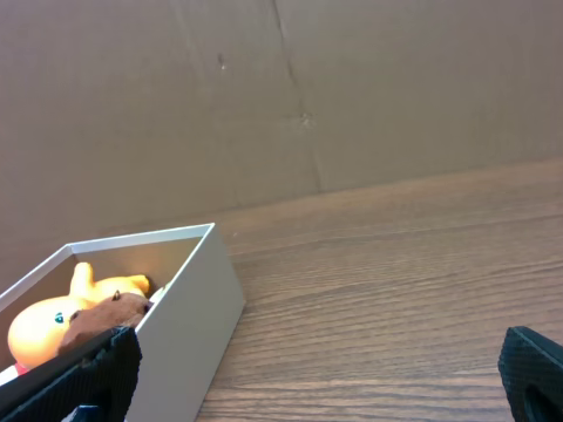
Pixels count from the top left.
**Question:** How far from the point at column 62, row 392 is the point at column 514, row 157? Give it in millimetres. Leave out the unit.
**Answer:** 630

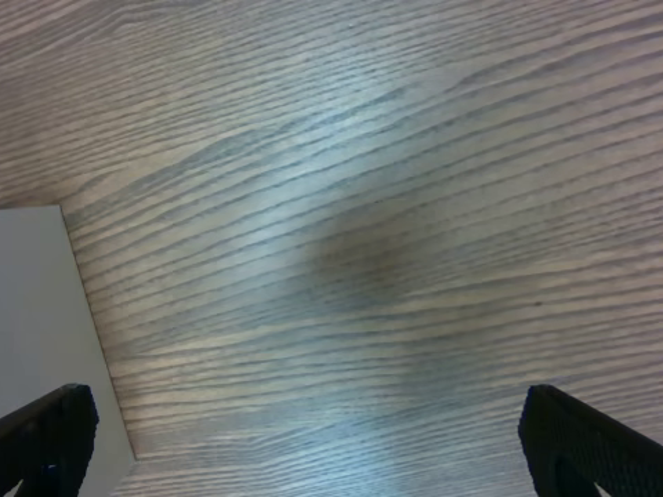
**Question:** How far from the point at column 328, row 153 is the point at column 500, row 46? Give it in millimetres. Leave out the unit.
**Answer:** 112

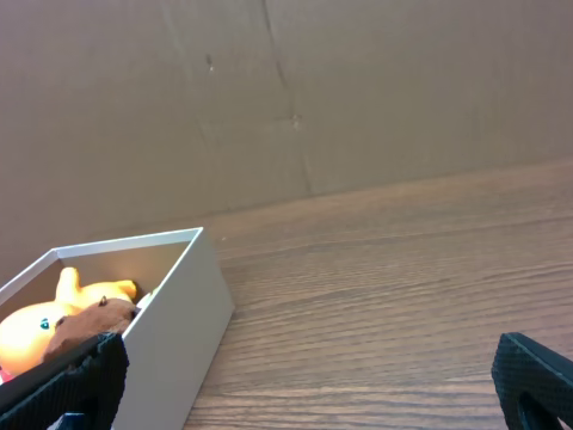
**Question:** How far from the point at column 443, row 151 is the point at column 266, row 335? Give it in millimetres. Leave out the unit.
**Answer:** 386

